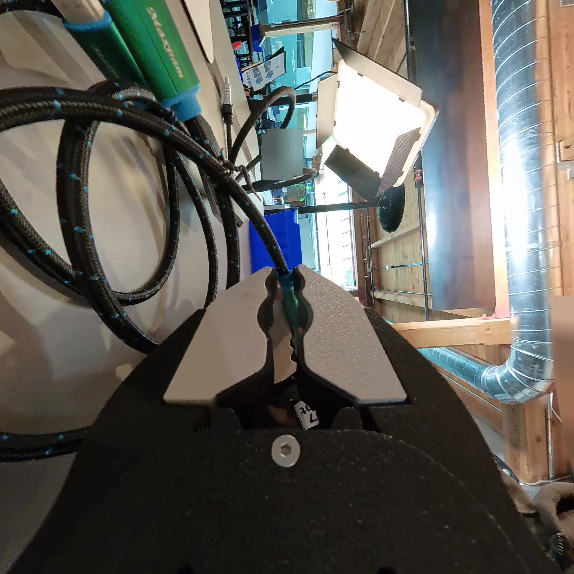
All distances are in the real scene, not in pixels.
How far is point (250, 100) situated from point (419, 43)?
263.8cm

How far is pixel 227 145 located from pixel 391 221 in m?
1.54

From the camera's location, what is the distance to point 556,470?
73.07 inches

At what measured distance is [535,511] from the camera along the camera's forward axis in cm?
26.6

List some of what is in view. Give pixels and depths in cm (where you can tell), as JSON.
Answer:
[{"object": "coiled braided cable", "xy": [74, 198]}, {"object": "limp braided cable", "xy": [248, 214]}, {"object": "pale tabletop", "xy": [37, 326], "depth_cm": 8.3}, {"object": "lit lamp panel", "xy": [375, 124], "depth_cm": 59.5}]

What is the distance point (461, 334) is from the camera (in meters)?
1.87

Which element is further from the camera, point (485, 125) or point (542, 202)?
point (485, 125)

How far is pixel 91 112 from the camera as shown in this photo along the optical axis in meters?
0.07

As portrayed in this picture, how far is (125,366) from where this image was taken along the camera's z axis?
122 mm

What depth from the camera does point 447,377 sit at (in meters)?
3.47

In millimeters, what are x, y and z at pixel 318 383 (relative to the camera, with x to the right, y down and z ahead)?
(9, 27, 68)

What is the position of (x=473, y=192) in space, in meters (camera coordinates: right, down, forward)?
(1.585, -0.805, 2.041)

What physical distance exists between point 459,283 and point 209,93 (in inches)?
93.88

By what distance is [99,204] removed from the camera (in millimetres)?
113

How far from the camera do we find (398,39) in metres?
4.21

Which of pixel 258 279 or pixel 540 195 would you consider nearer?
pixel 258 279

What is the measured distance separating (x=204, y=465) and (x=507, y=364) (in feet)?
7.57

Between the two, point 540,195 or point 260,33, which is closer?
point 540,195
